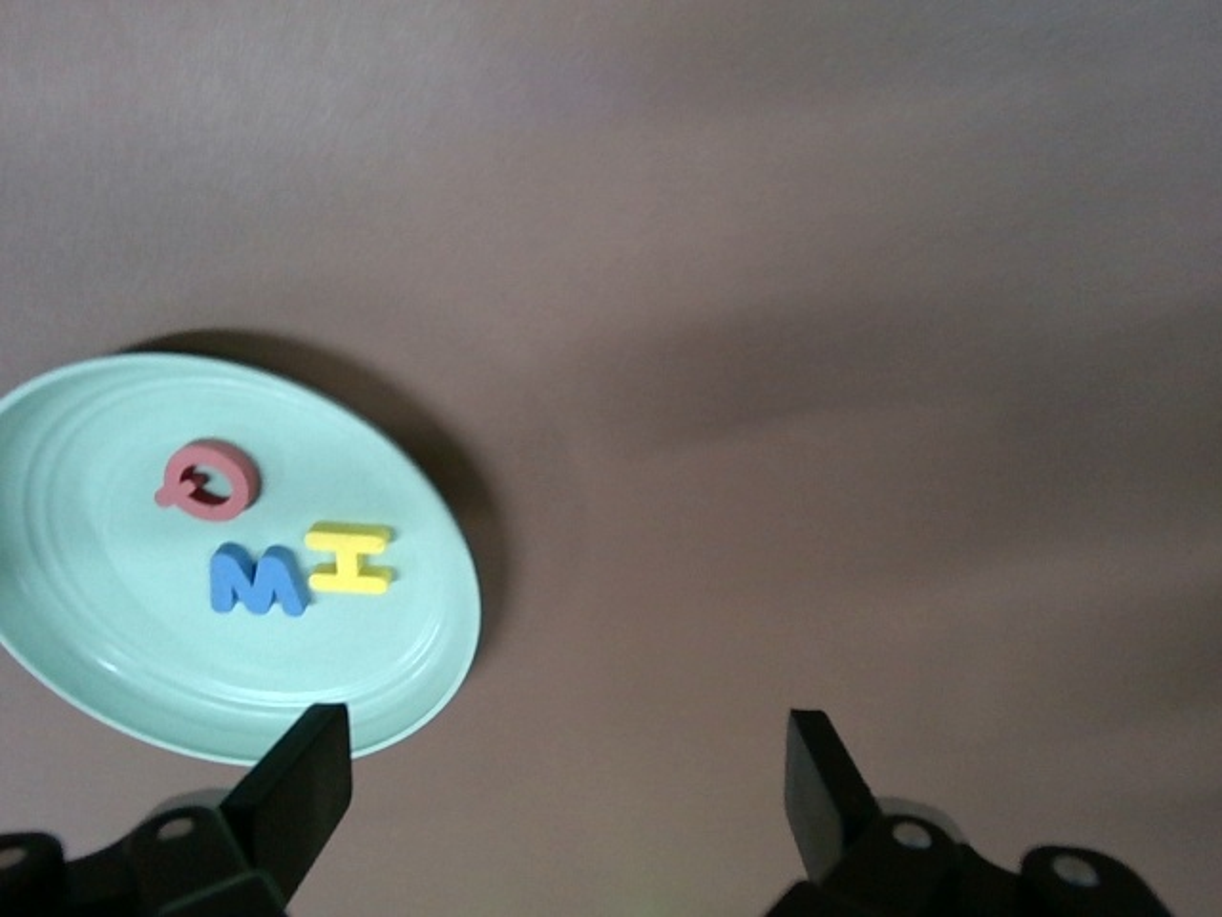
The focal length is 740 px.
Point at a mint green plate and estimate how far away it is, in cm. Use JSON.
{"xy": [107, 616], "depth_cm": 31.6}
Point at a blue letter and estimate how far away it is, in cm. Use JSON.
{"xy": [243, 581], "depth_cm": 30.2}
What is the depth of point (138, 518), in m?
0.297
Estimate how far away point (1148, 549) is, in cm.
31.3
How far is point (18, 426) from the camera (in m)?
0.261
